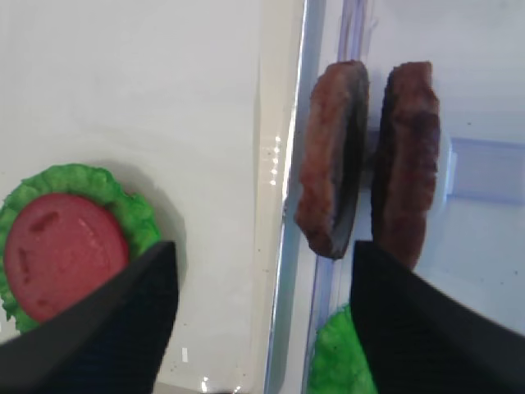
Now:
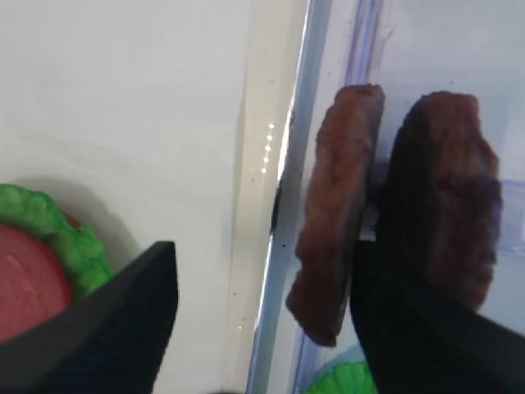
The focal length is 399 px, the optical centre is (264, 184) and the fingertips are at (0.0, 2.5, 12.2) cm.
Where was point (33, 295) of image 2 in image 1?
[98, 251]
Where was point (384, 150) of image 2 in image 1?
[375, 121]
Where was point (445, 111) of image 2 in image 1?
[404, 71]
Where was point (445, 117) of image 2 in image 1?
[403, 76]
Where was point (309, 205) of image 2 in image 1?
[307, 143]
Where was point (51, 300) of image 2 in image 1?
[112, 255]
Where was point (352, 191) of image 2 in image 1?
[335, 128]
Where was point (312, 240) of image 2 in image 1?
[309, 167]
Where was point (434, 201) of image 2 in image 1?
[393, 133]
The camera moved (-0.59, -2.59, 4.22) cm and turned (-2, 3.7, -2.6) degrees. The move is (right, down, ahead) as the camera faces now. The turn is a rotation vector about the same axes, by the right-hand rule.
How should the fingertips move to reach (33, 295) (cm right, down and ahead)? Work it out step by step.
Match in image 1: (98, 251)
Lens distortion: small
Without the rotation = (98, 251) rotated by (2, -3.7, 2.6) degrees = (65, 230)
Disparity in y = 230 - 295 = -65 px
Pixels from centre = 230 - 184 = 46 px
Depth = (focal length * move down - pixels from centre * move ahead) / disparity = (399 * (-2.59) - 46 * 4.22) / (-65) = (-1033.41 - 194.12) / (-65) = -1227.53 / (-65) = 18.9 cm
Right of the camera ≈ -10.9 cm
Down from the camera ≈ 5.1 cm
From the fingertips = (right, down, depth) - fingertips = (-10.9, 5.1, 18.9) - (0.0, 2.5, 12.2) = (-10.9, 2.6, 6.7) cm
Would the fingertips close on that exact spot? no
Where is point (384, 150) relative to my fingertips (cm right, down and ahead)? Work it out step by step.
Match in image 1: (375, 121)
Lens distortion: small
Without the rotation = (375, 121) rotated by (2, -3.7, 2.6) degrees = (351, 112)
Disparity in y = 112 - 150 = -38 px
Pixels from centre = 112 - 184 = -72 px
Depth = (focal length * move down - pixels from centre * move ahead) / disparity = (399 * (-2.59) - (-72) * 4.22) / (-38) = (-1033.41 - (-303.84)) / (-38) = -729.57 / (-38) = 19.2 cm
Right of the camera = (x - centre x) * depth / focal length = (384 - 264) * 19.2 / 399 = 5.8 cm
Down from the camera = (y - centre y) * depth / focal length = (150 - 184) * 19.2 / 399 = -1.6 cm
From the fingertips = (right, down, depth) - fingertips = (5.8, -1.6, 19.2) - (0.0, 2.5, 12.2) = (5.8, -4.1, 7.0) cm
Would the fingertips close on that exact spot? no
